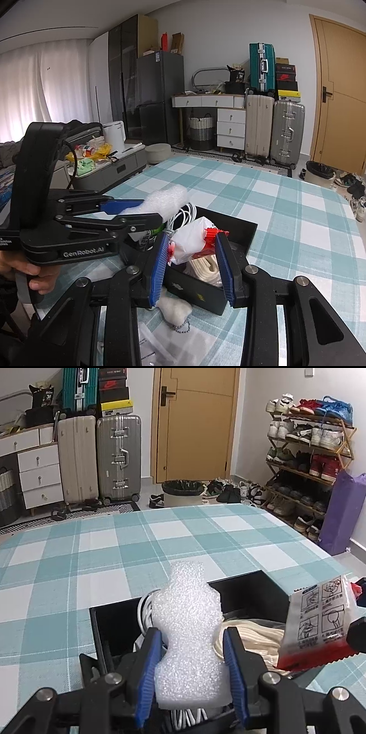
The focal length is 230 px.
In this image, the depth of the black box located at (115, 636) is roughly 20 cm.
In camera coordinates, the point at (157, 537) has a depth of 45 cm.
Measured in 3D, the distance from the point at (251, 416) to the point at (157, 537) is 230 cm.
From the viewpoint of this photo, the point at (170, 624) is 11 cm away.
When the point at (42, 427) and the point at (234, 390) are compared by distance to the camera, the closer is the point at (42, 427).
